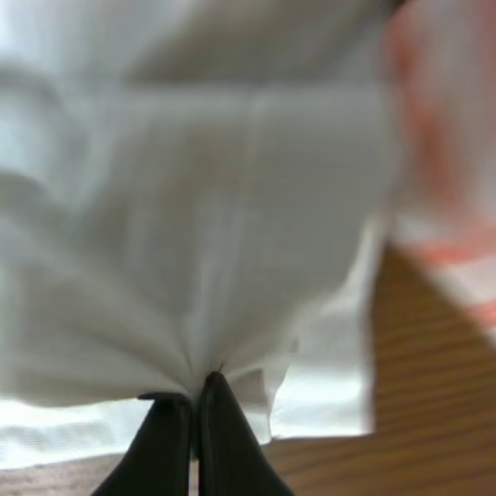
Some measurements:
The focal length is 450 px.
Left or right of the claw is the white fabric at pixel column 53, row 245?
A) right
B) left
B
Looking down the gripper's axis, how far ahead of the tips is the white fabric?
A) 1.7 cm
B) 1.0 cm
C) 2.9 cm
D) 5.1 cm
C
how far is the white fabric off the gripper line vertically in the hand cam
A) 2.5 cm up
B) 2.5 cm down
A
